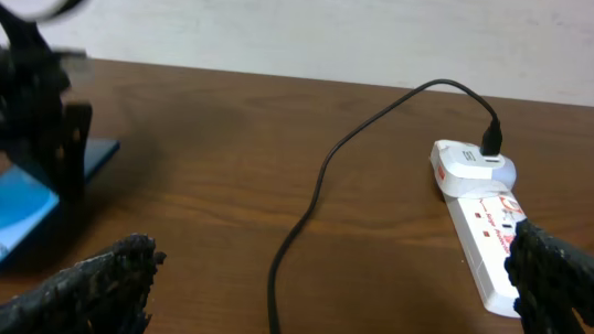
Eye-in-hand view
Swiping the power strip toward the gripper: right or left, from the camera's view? left
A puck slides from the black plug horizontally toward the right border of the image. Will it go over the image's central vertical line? no
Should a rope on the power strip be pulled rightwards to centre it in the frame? no
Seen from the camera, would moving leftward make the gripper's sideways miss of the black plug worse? yes
